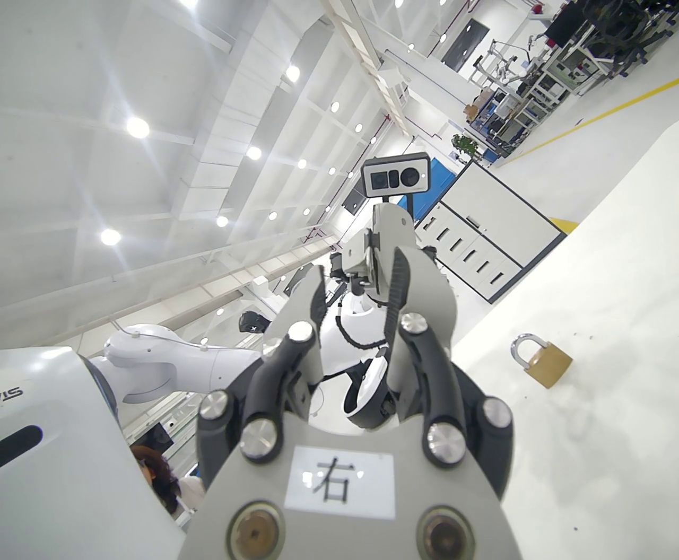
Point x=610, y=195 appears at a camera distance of 15.2 inches.
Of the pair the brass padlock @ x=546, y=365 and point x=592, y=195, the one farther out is point x=592, y=195.
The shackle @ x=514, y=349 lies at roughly 11.3 inches from the camera.
